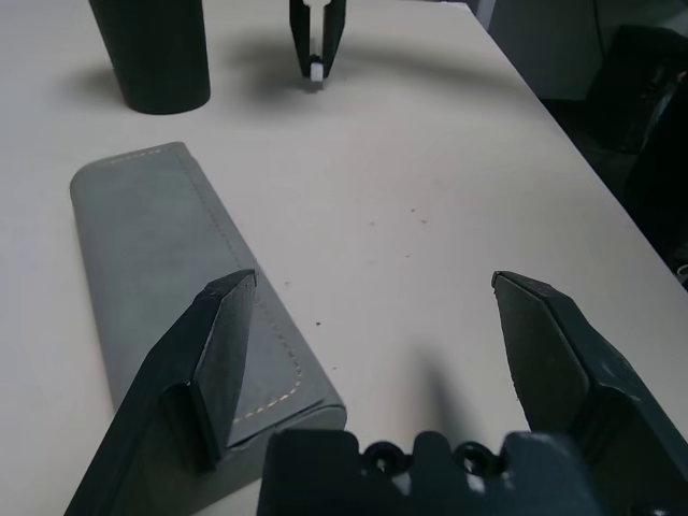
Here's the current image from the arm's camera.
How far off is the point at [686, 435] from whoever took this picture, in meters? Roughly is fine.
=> 0.14 meters
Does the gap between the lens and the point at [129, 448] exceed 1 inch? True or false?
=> true
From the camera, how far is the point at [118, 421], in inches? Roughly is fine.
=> 3 inches
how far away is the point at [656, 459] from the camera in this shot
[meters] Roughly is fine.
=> 0.07 meters
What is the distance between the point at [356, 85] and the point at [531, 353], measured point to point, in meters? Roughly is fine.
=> 0.30 meters
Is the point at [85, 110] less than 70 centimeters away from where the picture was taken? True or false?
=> true
